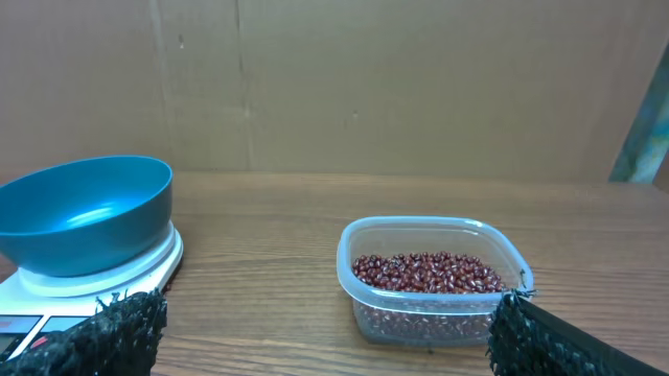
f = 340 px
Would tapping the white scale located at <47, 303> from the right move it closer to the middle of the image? No
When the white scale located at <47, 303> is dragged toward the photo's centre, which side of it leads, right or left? Right
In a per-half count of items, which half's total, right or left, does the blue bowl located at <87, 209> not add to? Right
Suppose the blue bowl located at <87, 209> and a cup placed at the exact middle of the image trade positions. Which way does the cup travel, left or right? Left
